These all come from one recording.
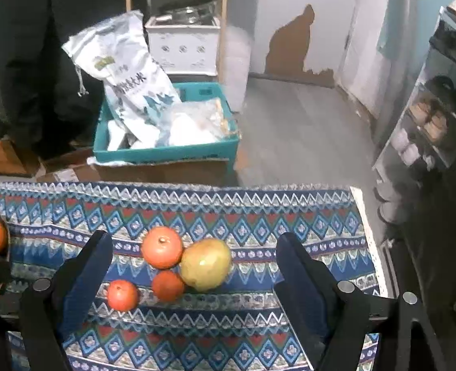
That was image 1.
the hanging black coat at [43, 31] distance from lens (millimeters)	387
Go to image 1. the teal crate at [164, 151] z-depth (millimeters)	548
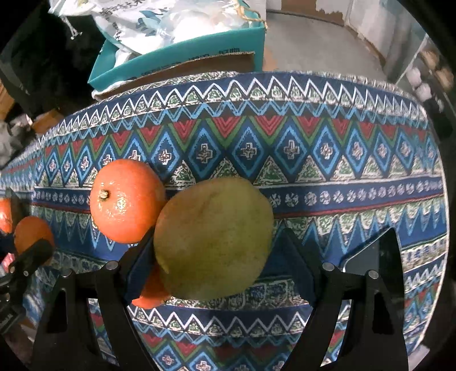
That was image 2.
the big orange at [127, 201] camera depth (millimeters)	97
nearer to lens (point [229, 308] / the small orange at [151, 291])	small orange at [151, 291]
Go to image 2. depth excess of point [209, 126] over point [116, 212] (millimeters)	45
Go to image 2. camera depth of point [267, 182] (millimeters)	139
